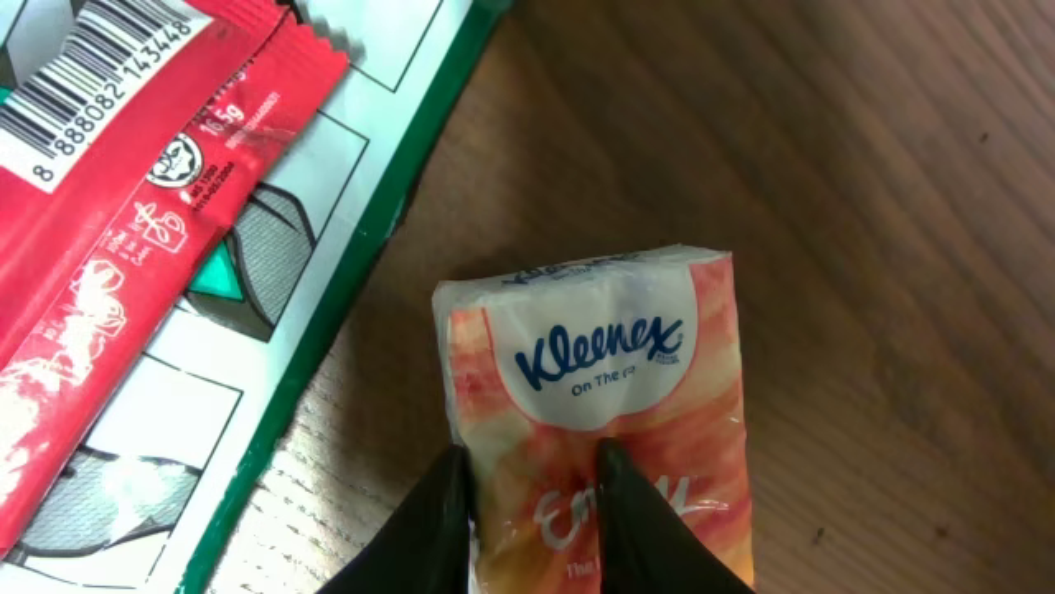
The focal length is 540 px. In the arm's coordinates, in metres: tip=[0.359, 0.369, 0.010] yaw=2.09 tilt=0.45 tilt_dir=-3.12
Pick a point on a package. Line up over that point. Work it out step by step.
Package: at (590, 344)
Where the gripper would land: (521, 491)
Gap right in the picture: about 0.008 m
Gap up in the picture: about 0.028 m
Picture right, in the arm's axes = (cos(yaw), sin(yaw)) = (cos(2.09), sin(2.09)) = (-0.496, 0.868)
Picture up, in the arm's axes = (-sin(yaw), cos(yaw)) = (-0.868, -0.496)
Move = gap right * picture right + gap up * picture up = 0.008 * (-0.496, 0.868) + 0.028 * (-0.868, -0.496) = (-0.028, -0.007) m
Goal = tip + move = (0.359, 0.369) + (-0.028, -0.007) = (0.331, 0.362) m
Distance to move = sqrt((-0.028)^2 + (-0.007)^2) = 0.029 m
Lined up before the move (within 0.02 m)? 0.029 >= 0.02, so no
